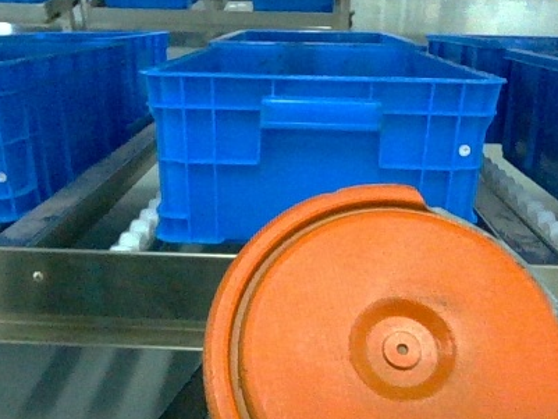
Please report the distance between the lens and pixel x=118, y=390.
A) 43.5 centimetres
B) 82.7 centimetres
B
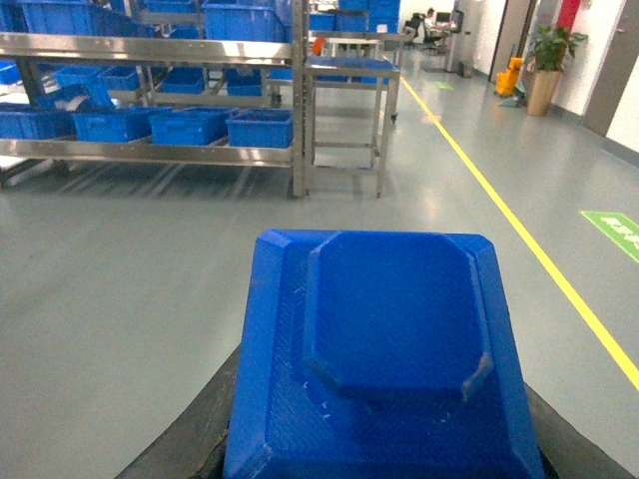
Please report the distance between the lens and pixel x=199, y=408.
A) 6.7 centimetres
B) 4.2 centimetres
A
